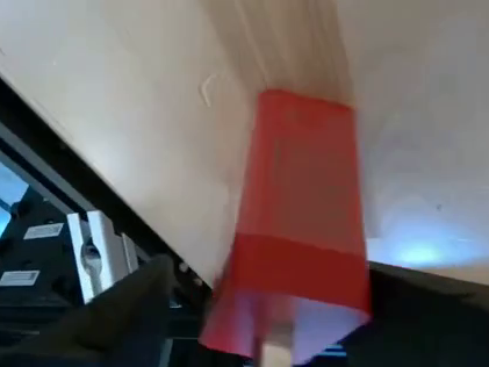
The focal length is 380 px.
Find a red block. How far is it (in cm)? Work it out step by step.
Pixel: (294, 279)
Endpoints: (239, 217), (363, 247)
Span in the image = √((363 - 239)² + (247 - 217)²) = 128 px
Actual span ≈ 2.7 cm
Distance from the camera = focal length × actual span / span in the image = 380 × 2.7 / 128 = 8.0 cm
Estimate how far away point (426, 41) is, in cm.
7.9
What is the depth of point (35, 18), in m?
0.09
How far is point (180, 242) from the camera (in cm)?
17.3
